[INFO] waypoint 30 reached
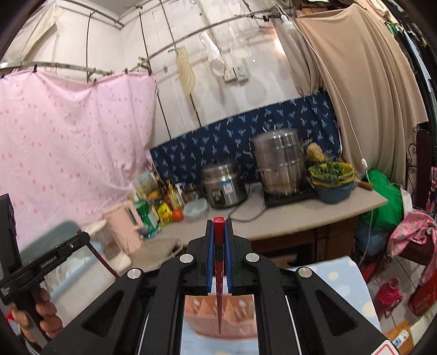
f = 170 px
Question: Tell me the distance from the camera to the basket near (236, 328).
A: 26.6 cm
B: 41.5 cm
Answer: A: 26.6 cm

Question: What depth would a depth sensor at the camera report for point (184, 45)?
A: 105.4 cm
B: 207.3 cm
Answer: A: 105.4 cm

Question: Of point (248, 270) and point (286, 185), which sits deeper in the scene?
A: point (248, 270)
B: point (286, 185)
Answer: B: point (286, 185)

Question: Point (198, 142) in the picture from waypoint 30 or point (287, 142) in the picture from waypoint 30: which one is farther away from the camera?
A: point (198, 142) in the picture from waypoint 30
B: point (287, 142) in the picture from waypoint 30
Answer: A: point (198, 142) in the picture from waypoint 30

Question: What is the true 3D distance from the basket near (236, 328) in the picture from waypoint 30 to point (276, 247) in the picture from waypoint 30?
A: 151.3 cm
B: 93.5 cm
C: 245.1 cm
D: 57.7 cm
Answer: D: 57.7 cm

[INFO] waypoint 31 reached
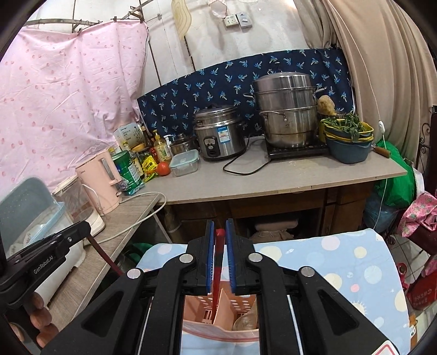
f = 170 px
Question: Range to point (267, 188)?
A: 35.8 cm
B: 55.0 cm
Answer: B: 55.0 cm

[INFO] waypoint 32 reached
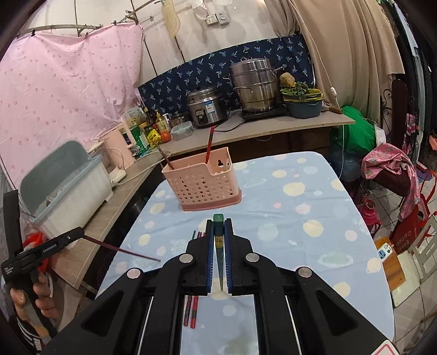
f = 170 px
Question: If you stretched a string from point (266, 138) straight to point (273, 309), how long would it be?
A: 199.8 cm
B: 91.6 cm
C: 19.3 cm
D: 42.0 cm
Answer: B: 91.6 cm

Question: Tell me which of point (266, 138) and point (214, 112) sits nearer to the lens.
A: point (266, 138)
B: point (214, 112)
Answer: A: point (266, 138)

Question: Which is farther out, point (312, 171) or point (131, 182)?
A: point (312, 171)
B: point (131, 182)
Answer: B: point (131, 182)

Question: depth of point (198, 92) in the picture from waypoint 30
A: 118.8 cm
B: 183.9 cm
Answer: A: 118.8 cm

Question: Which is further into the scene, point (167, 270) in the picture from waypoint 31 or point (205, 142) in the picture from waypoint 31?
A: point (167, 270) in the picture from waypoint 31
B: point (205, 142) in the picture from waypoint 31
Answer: B: point (205, 142) in the picture from waypoint 31

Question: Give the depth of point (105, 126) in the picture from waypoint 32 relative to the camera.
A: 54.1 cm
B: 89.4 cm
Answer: B: 89.4 cm

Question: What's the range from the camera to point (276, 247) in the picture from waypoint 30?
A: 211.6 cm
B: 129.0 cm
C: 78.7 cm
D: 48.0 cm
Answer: C: 78.7 cm

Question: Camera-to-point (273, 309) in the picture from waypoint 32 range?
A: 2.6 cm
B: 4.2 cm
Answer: B: 4.2 cm

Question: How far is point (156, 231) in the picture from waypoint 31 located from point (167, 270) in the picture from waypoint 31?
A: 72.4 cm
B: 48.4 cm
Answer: A: 72.4 cm

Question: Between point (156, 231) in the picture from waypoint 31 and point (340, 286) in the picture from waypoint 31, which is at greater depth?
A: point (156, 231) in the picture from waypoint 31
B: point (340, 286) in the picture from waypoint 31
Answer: A: point (156, 231) in the picture from waypoint 31

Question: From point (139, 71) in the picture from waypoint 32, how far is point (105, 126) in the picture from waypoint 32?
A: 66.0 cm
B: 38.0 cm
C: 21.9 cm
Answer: A: 66.0 cm

